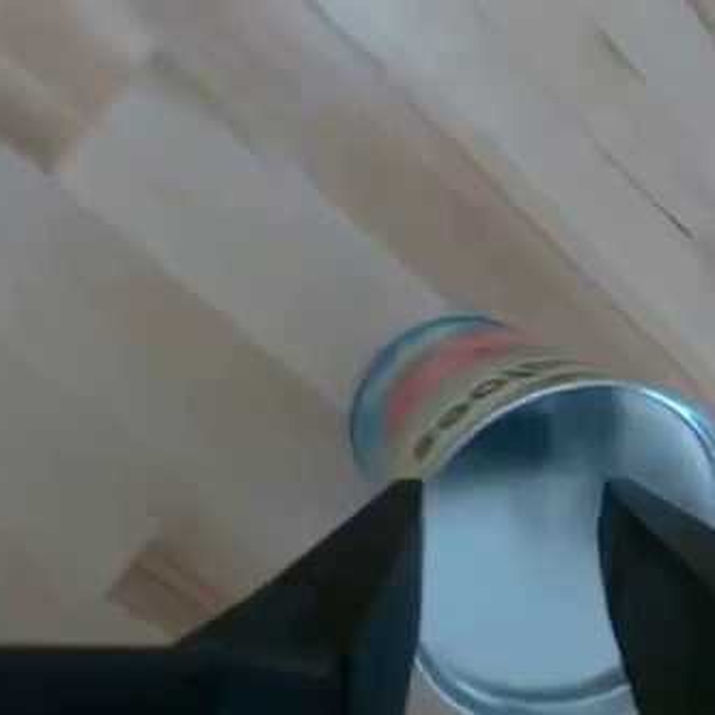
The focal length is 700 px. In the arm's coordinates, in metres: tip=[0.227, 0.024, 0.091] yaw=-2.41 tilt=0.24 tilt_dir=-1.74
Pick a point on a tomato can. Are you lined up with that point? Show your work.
Tomato can: at (558, 537)
Going straight down, the gripper lands at: (489, 480)
Error right in the picture ~ 0.013 m
Error up in the picture ~ -0.012 m
Picture right, in the arm's axes = (cos(yaw), sin(yaw)) = (cos(-2.41), sin(-2.41)) = (-0.744, -0.668)
Picture up, in the arm's axes = (-sin(yaw), cos(yaw)) = (0.668, -0.744)
Move = error right * picture right + error up * picture up = 0.013 * (-0.744, -0.668) + (-0.012) * (0.668, -0.744) = (-0.018, 0.000) m
New position = tip + move = (0.227, 0.024) + (-0.018, 0.000) = (0.209, 0.024) m
Length of the move = sqrt((-0.018)**2 + 0.000**2) = 0.018 m
Lined up (within 0.02 m)? 0.018 < 0.02, so yes
